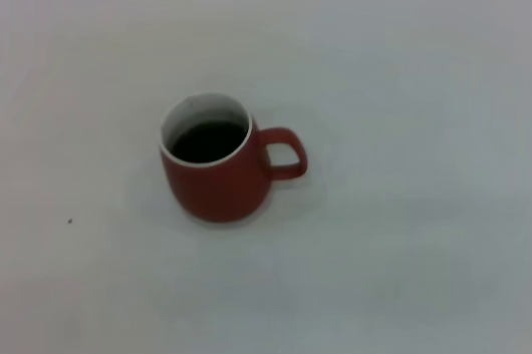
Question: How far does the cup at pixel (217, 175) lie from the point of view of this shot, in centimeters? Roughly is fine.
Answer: 51 centimeters.

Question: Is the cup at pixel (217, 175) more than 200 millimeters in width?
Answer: No.

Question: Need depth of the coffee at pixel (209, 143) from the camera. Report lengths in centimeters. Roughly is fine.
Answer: 56 centimeters.

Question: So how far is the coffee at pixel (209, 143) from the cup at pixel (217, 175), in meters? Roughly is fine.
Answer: 0.07 meters.

